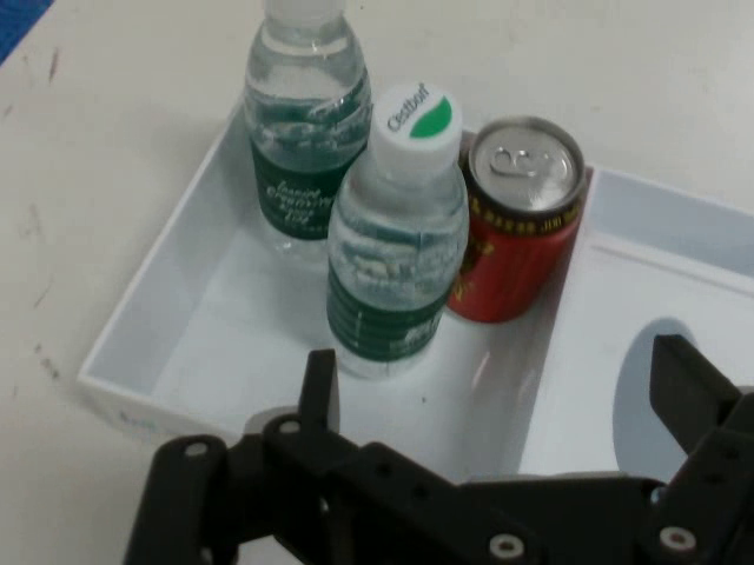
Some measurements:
- width across the bottle at <398, 223>: 5.5 centimeters.
- width across the white cap at <417, 123>: 3.0 centimeters.
- true distance the bottle at <398, 223> to the white cap at <417, 123>: 4.2 centimeters.
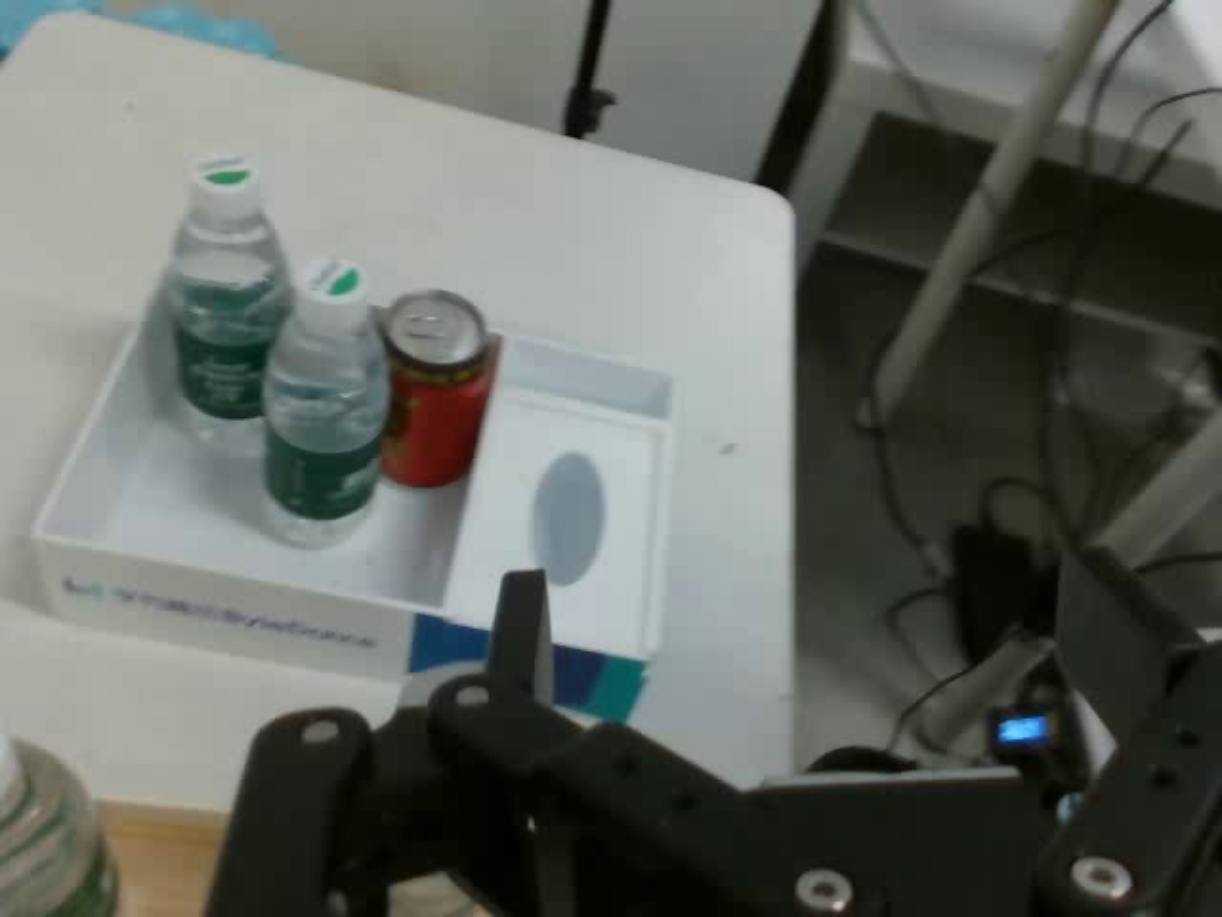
- true distance the red can at <434, 329> to the white cap at <333, 304>: 10.5 centimeters.
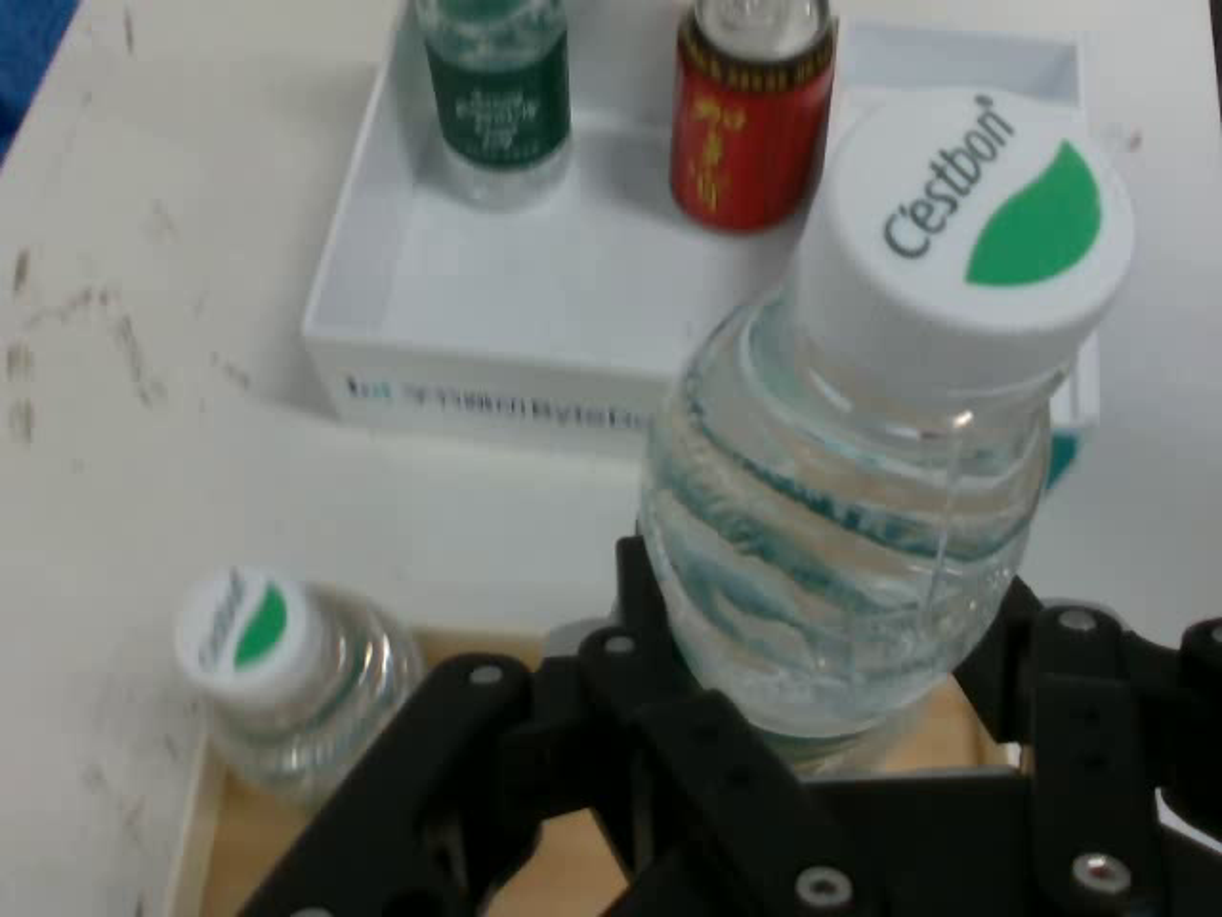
- true distance the bottle at <499, 52> to the box at <541, 325>: 12.0 centimeters.
